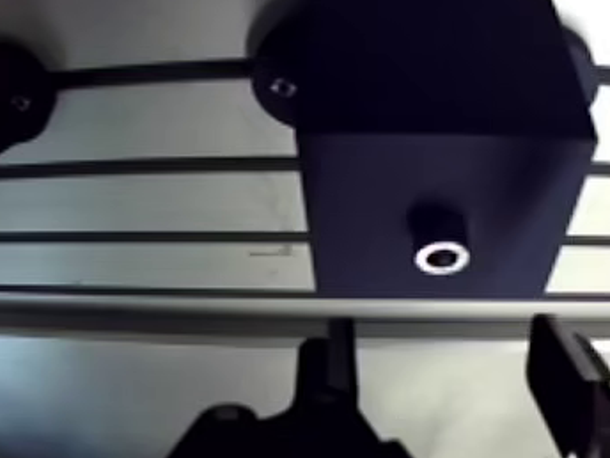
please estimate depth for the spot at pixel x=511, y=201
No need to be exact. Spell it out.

One hundred seventy-five millimetres.

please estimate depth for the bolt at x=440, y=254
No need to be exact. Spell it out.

One hundred eighty-eight millimetres.

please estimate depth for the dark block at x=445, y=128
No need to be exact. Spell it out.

One hundred fifty-nine millimetres.

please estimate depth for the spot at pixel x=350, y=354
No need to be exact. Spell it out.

One hundred fifty-four millimetres.

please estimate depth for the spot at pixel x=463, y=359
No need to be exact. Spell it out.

Three hundred seventy-eight millimetres.

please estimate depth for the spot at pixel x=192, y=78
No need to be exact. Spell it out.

Two hundred forty-two millimetres.

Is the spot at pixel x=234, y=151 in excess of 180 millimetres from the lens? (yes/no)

Yes.

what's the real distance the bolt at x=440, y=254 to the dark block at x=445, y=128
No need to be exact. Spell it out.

Forty-two millimetres.

